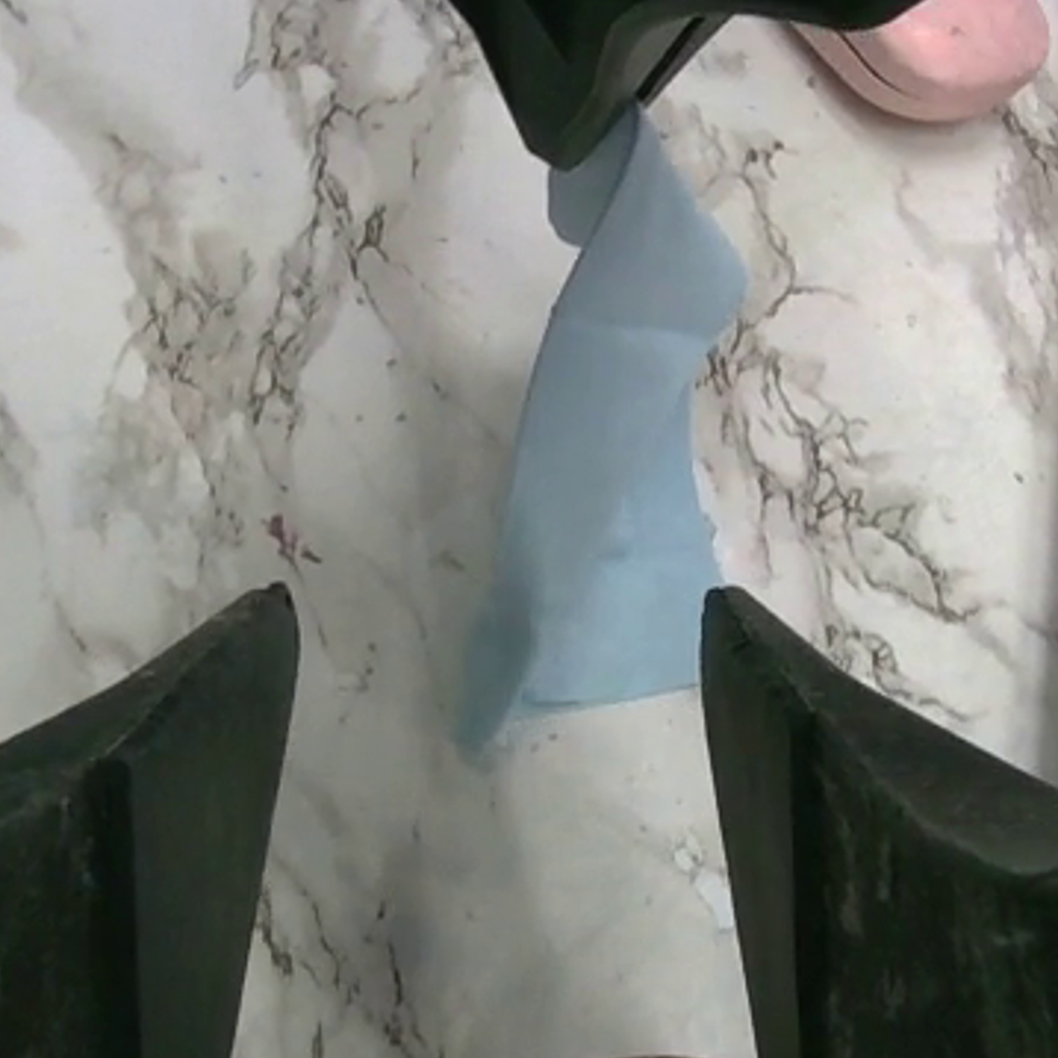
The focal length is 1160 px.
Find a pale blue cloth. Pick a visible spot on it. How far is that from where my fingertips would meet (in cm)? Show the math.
Where the fingertips would meet: pixel (494, 608), depth ≈ 14.9 cm
Pale blue cloth: pixel (605, 552), depth ≈ 24.6 cm
Forward = object depth - fingertip depth = 24.6 - 14.9 = 9.7 cm
Right of the fingertips ≈ 2.0 cm
Down from the fingertips ≈ 0.1 cm
Straight-line distance = sqrt(forward^2 + right^2 + down^2) = sqrt(9.7^2 + 2.0^2 + 0.1^2) = 9.9 cm
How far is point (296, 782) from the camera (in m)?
0.22
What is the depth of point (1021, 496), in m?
0.28
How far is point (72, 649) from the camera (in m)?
0.22
